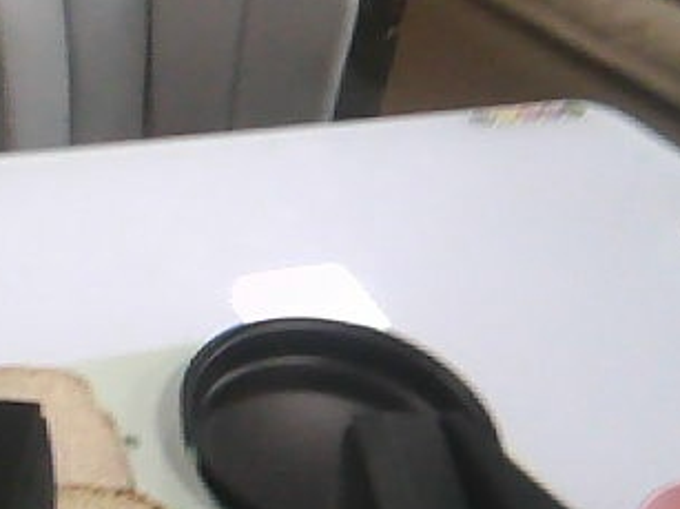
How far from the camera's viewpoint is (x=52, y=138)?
4.231 ft

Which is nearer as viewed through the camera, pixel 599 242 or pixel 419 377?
pixel 419 377

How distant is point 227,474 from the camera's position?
511mm

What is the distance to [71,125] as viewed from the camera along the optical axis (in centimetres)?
134.0

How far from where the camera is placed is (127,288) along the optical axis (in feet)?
2.395

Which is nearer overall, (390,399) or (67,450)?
(67,450)

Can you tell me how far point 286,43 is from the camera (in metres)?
1.368

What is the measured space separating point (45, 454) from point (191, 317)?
619mm

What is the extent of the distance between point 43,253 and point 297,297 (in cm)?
18.2

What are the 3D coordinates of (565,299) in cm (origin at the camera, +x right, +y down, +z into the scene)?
(16.5, 3.3, 83.7)

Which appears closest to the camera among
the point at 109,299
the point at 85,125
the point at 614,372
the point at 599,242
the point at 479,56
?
the point at 109,299

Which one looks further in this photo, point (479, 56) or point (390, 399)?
point (479, 56)

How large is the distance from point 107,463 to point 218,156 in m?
0.453

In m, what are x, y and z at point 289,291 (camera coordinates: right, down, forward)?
(-0.036, 0.026, 0.772)

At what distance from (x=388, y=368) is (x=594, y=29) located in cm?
118.4

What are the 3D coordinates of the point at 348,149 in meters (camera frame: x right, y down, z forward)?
(0.008, -0.094, 0.973)

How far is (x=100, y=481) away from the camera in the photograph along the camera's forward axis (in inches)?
19.30

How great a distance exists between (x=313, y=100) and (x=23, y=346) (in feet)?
2.588

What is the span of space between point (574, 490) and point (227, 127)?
34.29 inches

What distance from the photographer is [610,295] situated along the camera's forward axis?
2.806 feet

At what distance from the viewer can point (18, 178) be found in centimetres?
82.3

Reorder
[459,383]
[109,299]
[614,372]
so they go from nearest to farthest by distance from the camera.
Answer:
[459,383] → [109,299] → [614,372]

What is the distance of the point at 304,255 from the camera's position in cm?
81.5
